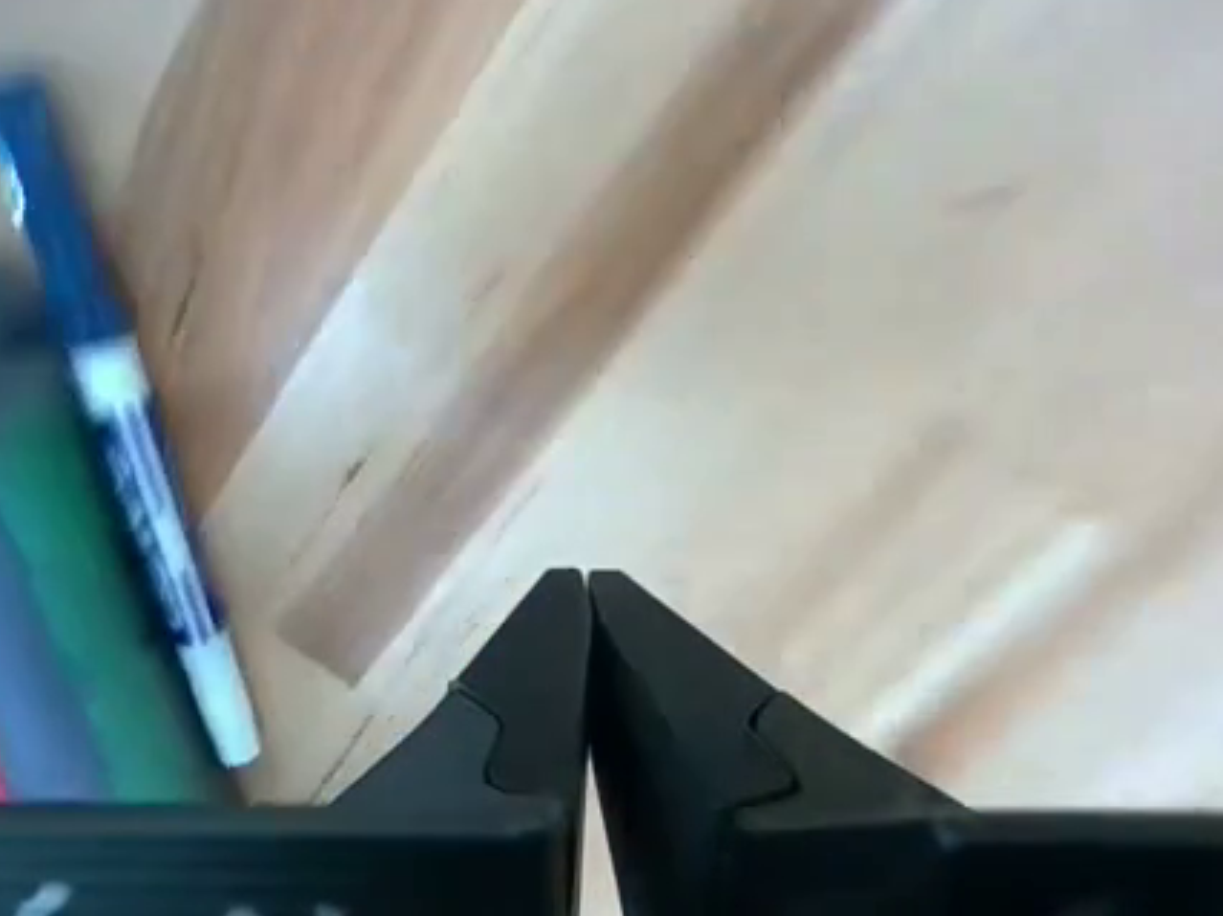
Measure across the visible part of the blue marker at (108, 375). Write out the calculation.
Real size: about 13.6 cm
Edges: (3, 75), (245, 763)
Apparent size = sqrt((245 - 3)^2 + (763 - 75)^2) = 729 px
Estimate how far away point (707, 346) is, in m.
0.154
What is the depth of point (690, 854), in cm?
6.7
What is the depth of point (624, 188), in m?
0.147
